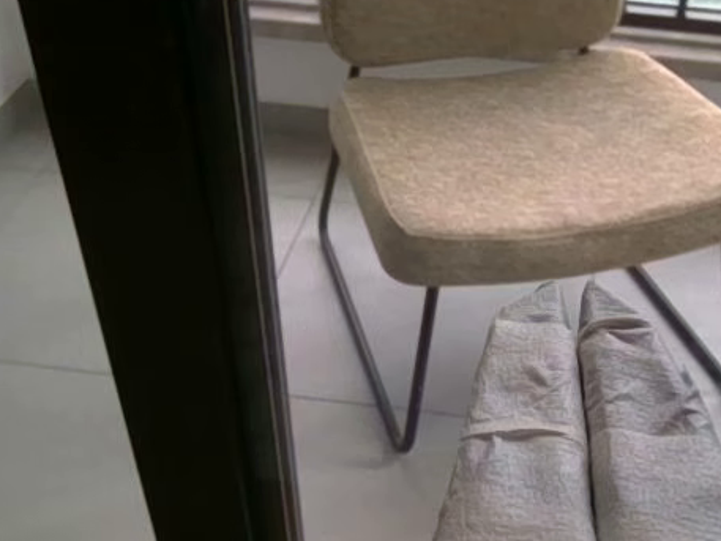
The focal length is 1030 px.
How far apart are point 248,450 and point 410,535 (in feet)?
2.504

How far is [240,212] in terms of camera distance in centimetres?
63.0

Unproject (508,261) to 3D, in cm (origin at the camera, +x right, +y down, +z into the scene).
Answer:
(20.2, -0.5, 137.6)

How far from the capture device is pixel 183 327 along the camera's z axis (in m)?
0.658

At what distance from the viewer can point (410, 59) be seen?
1.739 metres

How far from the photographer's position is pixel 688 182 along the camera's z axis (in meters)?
1.452

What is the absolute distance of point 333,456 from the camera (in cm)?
159.3

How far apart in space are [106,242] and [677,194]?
3.318ft

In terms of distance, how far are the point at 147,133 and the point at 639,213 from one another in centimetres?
96.7

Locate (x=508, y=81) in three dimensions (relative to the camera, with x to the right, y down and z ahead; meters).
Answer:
(0.253, -0.306, 1.742)

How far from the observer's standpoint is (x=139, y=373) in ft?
2.230

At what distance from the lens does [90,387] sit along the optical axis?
172.0cm

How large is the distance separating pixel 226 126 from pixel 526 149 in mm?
1010

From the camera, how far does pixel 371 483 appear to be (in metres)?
1.545

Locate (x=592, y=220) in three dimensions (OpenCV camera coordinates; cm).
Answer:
(32.1, -6.3, 139.9)

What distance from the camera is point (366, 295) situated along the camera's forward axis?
6.073 feet
